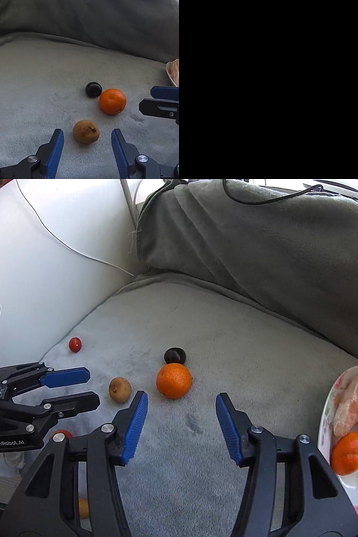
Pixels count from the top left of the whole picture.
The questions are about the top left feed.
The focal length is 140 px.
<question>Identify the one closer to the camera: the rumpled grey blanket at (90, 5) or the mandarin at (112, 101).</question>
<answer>the mandarin</answer>
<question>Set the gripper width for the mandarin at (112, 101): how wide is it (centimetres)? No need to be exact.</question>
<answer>about 4 centimetres</answer>
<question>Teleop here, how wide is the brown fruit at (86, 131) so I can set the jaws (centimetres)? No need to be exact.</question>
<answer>about 3 centimetres</answer>
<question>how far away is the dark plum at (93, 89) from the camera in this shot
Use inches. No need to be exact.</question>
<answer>about 8 inches</answer>
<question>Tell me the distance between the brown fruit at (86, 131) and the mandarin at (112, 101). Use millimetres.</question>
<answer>about 57 millimetres</answer>
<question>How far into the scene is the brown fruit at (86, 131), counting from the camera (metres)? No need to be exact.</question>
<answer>about 0.14 metres</answer>
